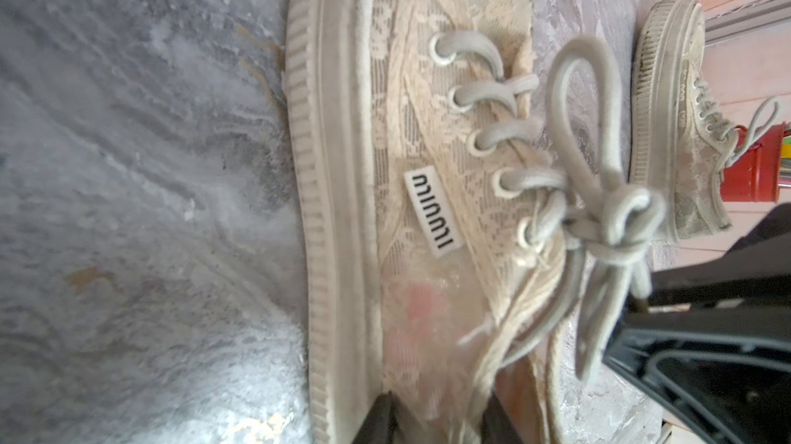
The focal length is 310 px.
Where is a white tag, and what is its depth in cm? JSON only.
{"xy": [433, 210], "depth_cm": 9.7}
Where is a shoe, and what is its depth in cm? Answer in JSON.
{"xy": [451, 233], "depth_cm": 9.4}
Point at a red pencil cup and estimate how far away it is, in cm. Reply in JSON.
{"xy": [750, 181], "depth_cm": 38.1}
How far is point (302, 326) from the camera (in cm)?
12.3
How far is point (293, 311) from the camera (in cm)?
12.0
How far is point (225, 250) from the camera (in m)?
0.10
